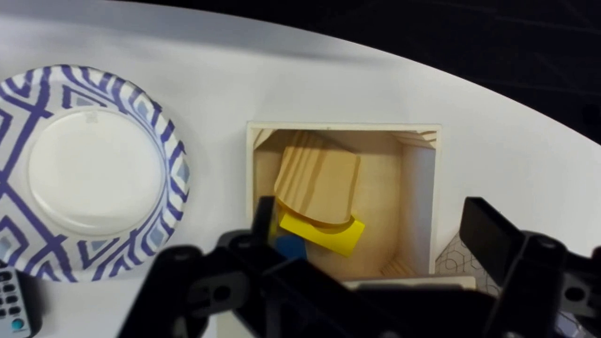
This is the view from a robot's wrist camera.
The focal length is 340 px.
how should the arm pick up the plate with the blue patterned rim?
pinch it gently by the rim
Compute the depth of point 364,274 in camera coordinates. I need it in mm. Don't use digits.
Two hundred ninety-six millimetres
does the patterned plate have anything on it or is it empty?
empty
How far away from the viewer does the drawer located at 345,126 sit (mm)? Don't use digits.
Two hundred twenty-four millimetres
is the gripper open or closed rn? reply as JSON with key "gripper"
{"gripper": "open"}
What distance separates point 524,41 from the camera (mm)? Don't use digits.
Nine hundred thirty-eight millimetres
